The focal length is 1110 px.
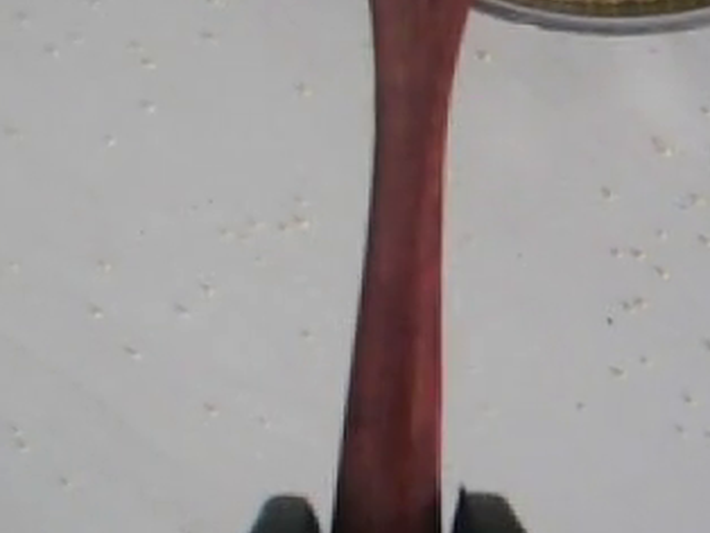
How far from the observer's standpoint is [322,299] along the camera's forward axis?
265mm

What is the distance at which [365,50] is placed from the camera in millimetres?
253

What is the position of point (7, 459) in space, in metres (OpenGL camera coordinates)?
(-0.089, -0.050, -0.289)

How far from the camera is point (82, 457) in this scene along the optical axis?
0.934 ft

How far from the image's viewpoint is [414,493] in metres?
0.106

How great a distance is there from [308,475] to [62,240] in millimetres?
83

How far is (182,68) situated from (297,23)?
2.9 centimetres

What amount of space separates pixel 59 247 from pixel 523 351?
11.5 centimetres

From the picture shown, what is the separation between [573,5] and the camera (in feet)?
0.630

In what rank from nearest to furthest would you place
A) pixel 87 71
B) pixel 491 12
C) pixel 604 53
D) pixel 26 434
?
pixel 491 12 < pixel 604 53 < pixel 87 71 < pixel 26 434

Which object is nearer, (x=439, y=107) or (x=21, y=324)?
(x=439, y=107)

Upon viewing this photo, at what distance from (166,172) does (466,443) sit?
0.097 metres

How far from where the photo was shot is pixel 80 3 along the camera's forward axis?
26.3 centimetres

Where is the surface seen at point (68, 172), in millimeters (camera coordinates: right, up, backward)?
(-69, 23, -271)

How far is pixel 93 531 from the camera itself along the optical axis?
288mm

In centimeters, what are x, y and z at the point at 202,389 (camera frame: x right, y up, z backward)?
(-3.8, -3.0, -27.5)

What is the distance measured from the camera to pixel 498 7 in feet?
0.598

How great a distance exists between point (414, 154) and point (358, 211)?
13.8cm

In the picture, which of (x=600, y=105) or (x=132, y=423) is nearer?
(x=600, y=105)

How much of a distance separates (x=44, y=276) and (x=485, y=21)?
0.123 metres

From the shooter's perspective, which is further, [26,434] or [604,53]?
[26,434]

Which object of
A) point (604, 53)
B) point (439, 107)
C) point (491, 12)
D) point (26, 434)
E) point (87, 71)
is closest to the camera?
point (439, 107)

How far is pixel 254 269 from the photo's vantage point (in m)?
0.267
